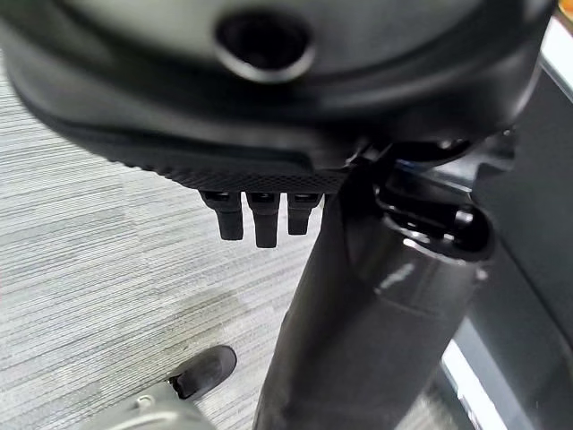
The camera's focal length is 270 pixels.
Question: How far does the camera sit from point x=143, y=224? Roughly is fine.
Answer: Approximately 603 mm.

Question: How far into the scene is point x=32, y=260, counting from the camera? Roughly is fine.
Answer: It's 521 mm away.

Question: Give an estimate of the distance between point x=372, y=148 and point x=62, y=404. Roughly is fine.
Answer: It comes to 679 mm.

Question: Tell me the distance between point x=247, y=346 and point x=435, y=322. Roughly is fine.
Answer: They're about 573 mm apart.

